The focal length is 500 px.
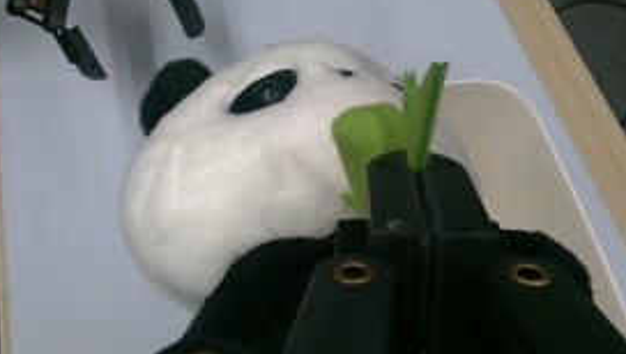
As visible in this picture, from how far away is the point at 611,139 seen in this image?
50.6 centimetres

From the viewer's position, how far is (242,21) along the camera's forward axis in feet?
1.670

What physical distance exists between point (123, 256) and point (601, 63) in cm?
151.9

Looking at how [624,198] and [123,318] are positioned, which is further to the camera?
[624,198]

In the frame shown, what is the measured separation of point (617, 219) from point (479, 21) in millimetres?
252

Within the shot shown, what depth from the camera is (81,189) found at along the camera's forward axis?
1.424 feet

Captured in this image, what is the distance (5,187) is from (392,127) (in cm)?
41.1

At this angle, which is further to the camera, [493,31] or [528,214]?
[493,31]

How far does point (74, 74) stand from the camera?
18.67 inches

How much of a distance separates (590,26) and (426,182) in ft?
5.631

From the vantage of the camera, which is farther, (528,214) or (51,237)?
(51,237)

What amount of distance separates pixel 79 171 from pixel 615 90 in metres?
1.489

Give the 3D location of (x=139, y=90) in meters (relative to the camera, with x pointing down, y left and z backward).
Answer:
(-0.080, 0.158, -0.473)

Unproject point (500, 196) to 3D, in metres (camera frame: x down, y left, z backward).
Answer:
(0.015, -0.146, -0.378)

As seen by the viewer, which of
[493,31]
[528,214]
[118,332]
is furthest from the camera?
[493,31]

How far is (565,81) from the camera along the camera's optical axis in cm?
53.1

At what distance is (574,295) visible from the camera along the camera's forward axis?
0.063m

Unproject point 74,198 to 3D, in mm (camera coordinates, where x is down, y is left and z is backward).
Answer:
(17, 194, -431)

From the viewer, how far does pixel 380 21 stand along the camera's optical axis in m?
0.521

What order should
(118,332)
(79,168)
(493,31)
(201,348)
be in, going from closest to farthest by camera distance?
(201,348) < (118,332) < (79,168) < (493,31)

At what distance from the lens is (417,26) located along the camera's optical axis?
0.522m

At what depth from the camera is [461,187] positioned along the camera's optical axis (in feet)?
0.290

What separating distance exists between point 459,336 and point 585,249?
0.255m
